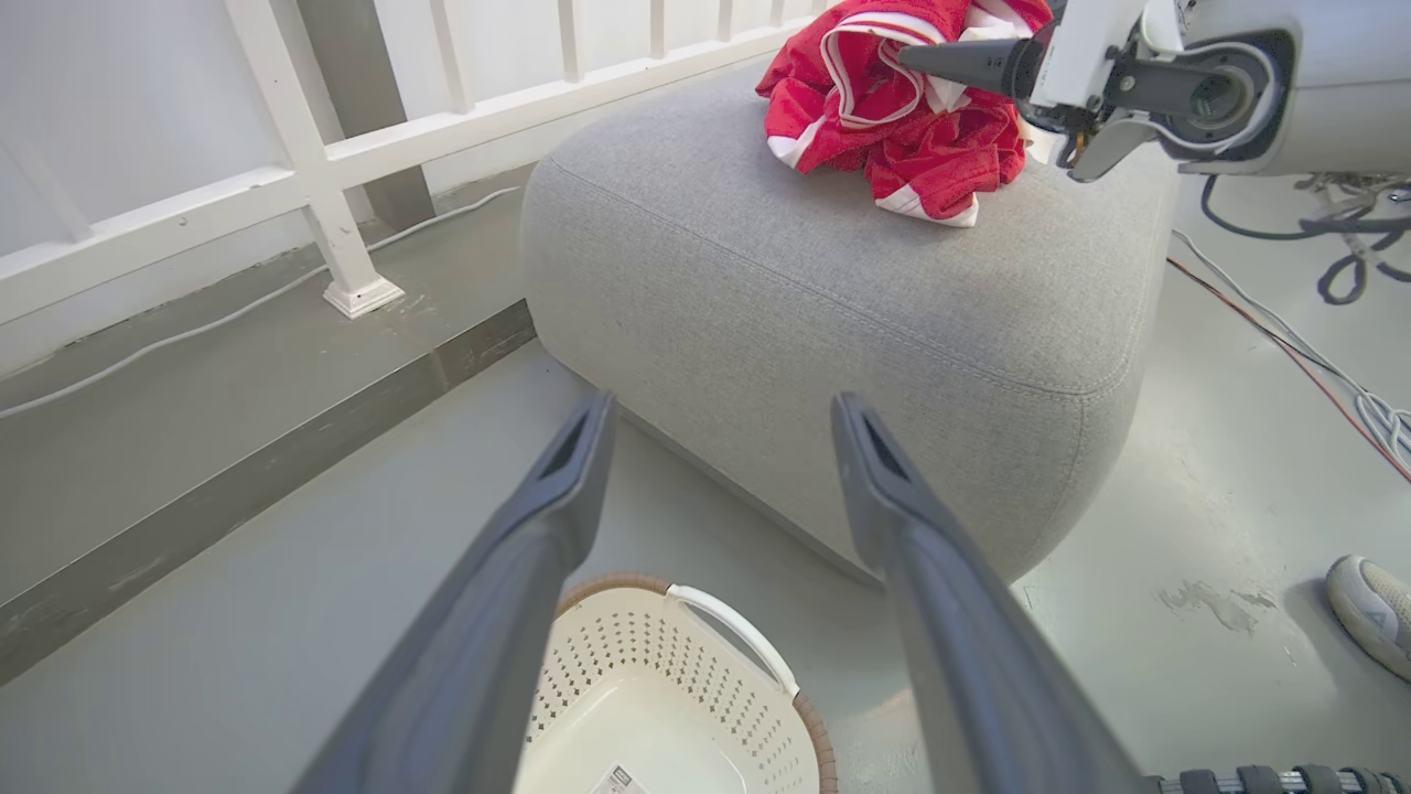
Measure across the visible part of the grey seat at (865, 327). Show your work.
Real size: about 51.1 cm
Opposite edges: (523, 259), (1140, 383)
Size in the image = sqrt((1140 - 523)^2 + (383 - 259)^2) = 629 px
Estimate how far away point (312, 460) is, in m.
0.574
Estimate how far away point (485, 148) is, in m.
0.922
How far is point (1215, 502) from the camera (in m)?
0.668
